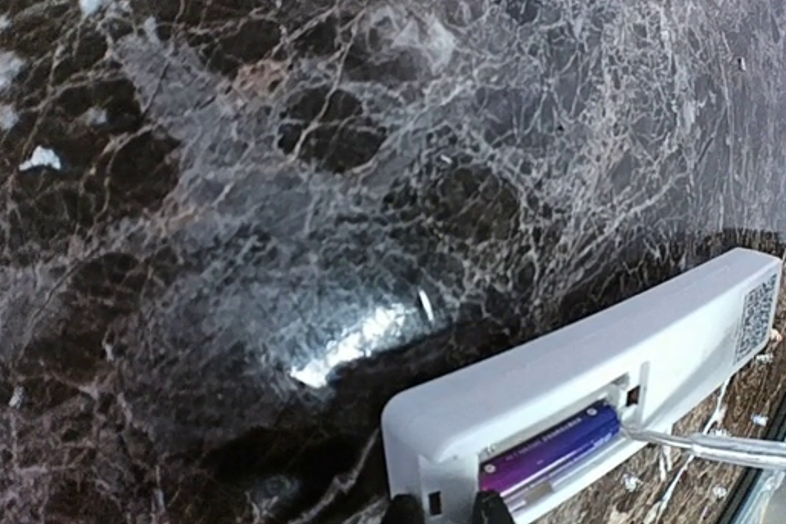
> Which image half, right or left, should the arm drop a lid in so it shares a side with the QR code?
[A] left
[B] right
[B] right
> With x counting up from the image's left edge, would assigning the QR code's x to the purple battery near (x=592, y=428) by mistake give an x that is too small or too large?
[A] too large
[B] too small
[A] too large
> If you crop this photo a little at a time from the bottom edge, which of the purple battery near (x=592, y=428) or the QR code gets cut off first?
[A] the QR code
[B] the purple battery
[B] the purple battery
